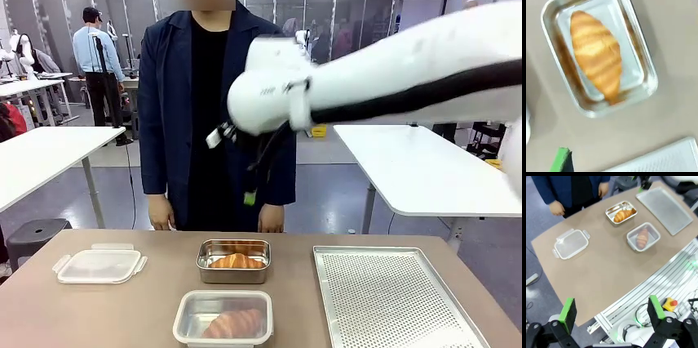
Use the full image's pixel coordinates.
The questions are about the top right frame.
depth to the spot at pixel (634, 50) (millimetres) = 368
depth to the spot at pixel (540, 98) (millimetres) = 388
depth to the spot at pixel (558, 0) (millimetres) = 308
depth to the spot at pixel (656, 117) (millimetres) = 403
